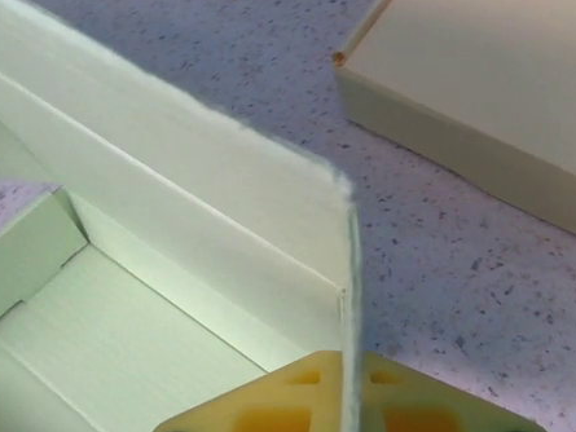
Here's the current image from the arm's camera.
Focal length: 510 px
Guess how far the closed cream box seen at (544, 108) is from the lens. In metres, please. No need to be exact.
About 0.17 metres.
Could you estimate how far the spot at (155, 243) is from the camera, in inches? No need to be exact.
About 7 inches.
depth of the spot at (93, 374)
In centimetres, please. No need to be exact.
About 22 centimetres.
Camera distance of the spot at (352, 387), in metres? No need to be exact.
About 0.07 metres.
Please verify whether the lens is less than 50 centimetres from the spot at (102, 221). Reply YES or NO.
YES.
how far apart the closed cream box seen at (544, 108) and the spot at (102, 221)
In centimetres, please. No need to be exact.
About 18 centimetres.
